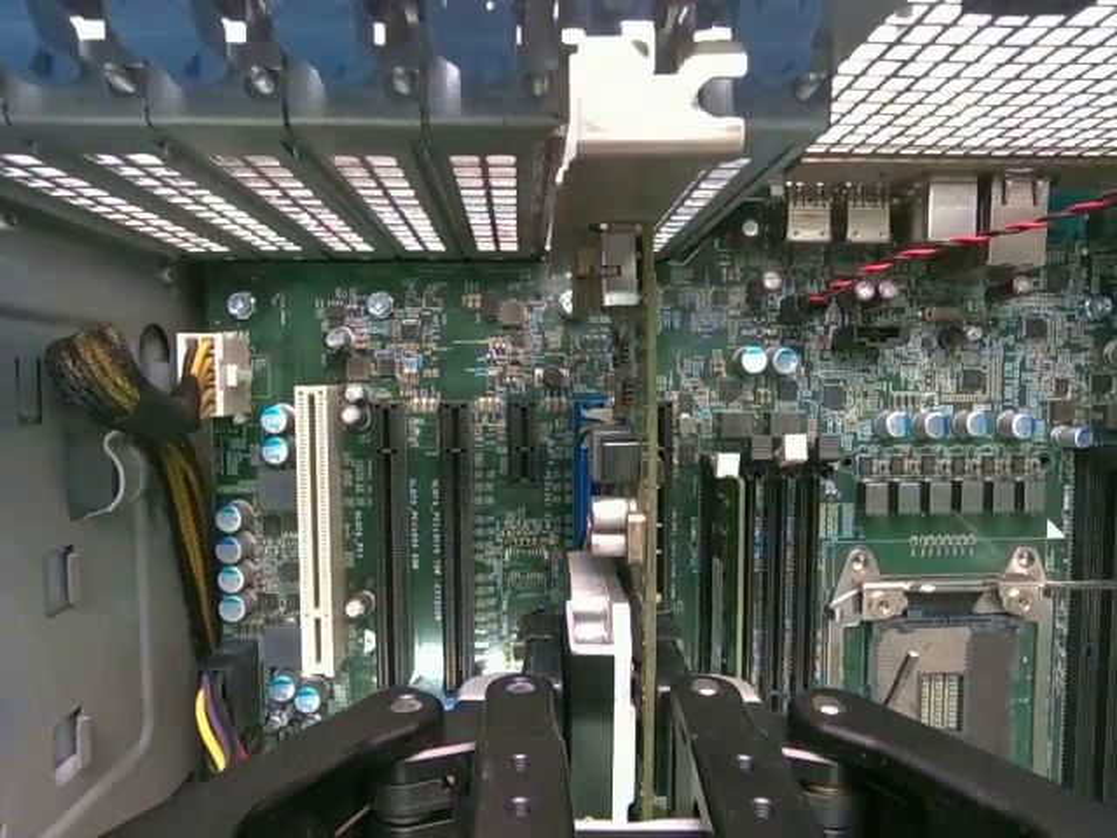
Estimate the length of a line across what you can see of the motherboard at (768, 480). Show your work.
Physical span: about 27.5 cm
Edge pixels: (213, 455), (1073, 495)
Apparent span = sqrt((1073 - 213)^2 + (495 - 455)^2) = 861 px
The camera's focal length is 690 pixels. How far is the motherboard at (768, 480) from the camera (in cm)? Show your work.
Distance from the camera = focal length * physical span / apparent span = 690 * 27.5 / 861 = 22.0 cm
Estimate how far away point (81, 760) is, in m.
0.158
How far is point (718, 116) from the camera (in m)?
0.104
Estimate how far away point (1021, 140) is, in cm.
16.8
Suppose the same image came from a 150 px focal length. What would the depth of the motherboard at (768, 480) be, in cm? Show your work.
Distance from the camera = focal length * physical span / apparent span = 150 * 27.5 / 861 = 4.8 cm
